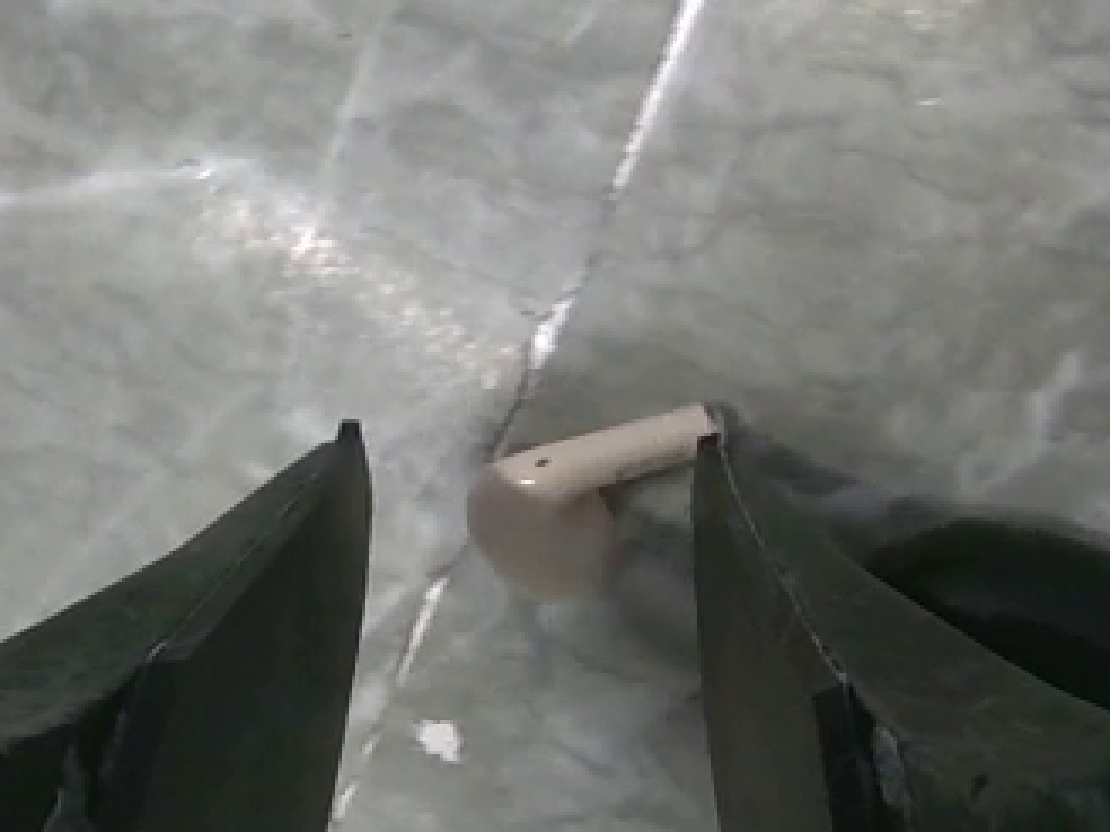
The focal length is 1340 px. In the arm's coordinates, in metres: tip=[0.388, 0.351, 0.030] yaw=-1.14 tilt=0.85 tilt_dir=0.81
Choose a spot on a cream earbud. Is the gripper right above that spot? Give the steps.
Cream earbud: at (536, 515)
Where the gripper would land: (543, 470)
Error right in the image ≈ 0.000 m
Error up in the image ≈ -0.005 m
Image right, in the arm's axes = (cos(yaw), sin(yaw)) = (cos(-1.14), sin(-1.14)) = (0.418, -0.909)
Image up, in the arm's axes = (-sin(yaw), cos(yaw)) = (0.909, 0.418)
Move = error right * image right + error up * image up = 0.000 * (0.418, -0.909) + (-0.005) * (0.909, 0.418) = (-0.005, -0.002) m
Goal = tip + move = (0.388, 0.351) + (-0.005, -0.002) = (0.383, 0.349) m
Distance to move = sqrt((-0.005)^2 + (-0.002)^2) = 0.005 m
Lined up (within 0.02 m)? 0.005 < 0.02, so yes
